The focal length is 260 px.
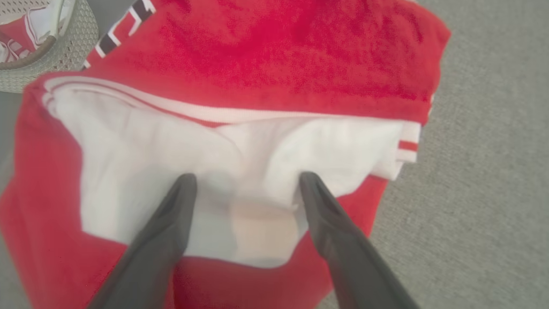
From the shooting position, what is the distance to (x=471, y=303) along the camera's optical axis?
13.5cm

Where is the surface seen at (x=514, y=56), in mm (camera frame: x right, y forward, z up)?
(163, 186, 66)

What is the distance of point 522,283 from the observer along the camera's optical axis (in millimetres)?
141

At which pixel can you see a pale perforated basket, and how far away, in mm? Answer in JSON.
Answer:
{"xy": [71, 47], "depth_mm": 164}

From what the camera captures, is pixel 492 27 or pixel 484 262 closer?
pixel 484 262

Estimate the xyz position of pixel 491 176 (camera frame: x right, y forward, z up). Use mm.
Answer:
(123, 155, -12)

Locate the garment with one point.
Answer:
(285, 47)

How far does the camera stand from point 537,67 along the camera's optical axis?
0.613ft

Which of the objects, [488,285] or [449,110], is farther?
[449,110]

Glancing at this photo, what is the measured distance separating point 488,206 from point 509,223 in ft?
0.049

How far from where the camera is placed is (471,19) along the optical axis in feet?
0.624

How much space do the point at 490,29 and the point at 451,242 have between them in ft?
0.502

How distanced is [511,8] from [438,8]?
6.8cm

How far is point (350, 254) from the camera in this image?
7.1 cm

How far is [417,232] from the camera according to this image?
0.140 meters

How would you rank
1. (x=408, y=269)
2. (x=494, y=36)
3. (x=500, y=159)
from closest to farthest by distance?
(x=408, y=269)
(x=500, y=159)
(x=494, y=36)

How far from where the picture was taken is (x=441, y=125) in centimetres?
15.9

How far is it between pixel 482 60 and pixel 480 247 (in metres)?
0.119

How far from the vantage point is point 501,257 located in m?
0.143
